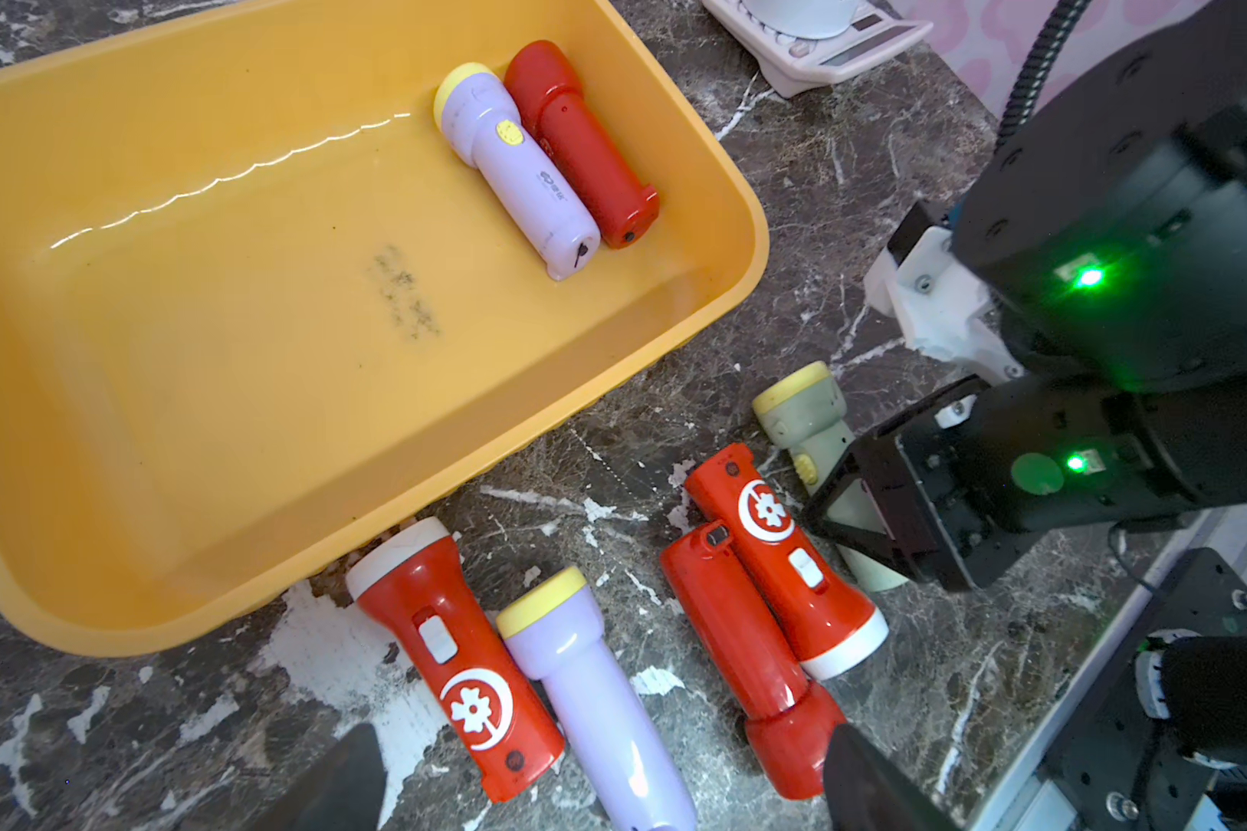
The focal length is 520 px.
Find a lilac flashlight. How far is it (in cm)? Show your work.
Position in the image: (600, 718)
Endpoints: (568, 741), (643, 704)
Apparent size = sqrt((643 - 568)**2 + (741 - 704)**2) = 84 px
Actual size ~ 3.6 cm
Distance from the camera = focal length * actual size / apparent size = 520 * 3.6 / 84 = 22.3 cm
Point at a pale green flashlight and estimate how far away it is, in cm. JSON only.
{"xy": [803, 415], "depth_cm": 28.8}
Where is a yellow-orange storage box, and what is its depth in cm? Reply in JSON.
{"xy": [750, 238], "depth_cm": 26.9}
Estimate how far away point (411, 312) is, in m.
0.294
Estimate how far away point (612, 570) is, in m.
0.278
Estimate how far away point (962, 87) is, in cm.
44.5
